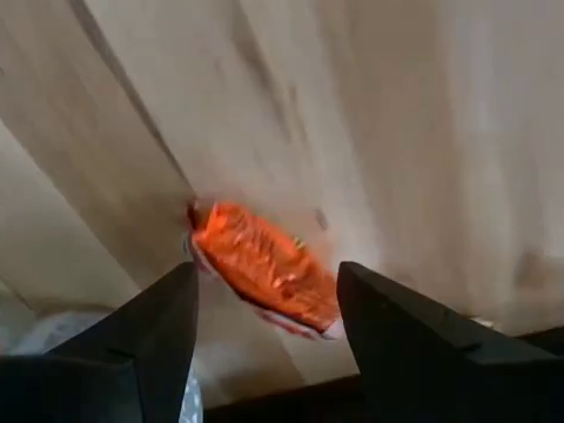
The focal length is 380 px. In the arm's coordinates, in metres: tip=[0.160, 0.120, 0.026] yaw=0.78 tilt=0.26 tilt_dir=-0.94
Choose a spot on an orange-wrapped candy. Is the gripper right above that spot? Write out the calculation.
Orange-wrapped candy: pixel (268, 266)
Where the gripper would land: (269, 194)
Offset right in the image ≈ 0.001 m
Offset up in the image ≈ -0.021 m
Image right, in the arm's axes = (cos(yaw), sin(yaw)) = (cos(0.78), sin(0.78)) = (0.711, 0.703)
Image up, in the arm's axes = (-sin(yaw), cos(yaw)) = (-0.703, 0.711)
Move = offset right · image right + offset up · image up = 0.001 · (0.711, 0.703) + (-0.021) · (-0.703, 0.711) = (0.015, -0.014) m
New position = tip + move = (0.160, 0.120) + (0.015, -0.014) = (0.175, 0.106) m
Length of the move = √(0.015² + (-0.014)²) = 0.021 m
Lined up (within 0.02 m)? 0.021 ≥ 0.02, so no
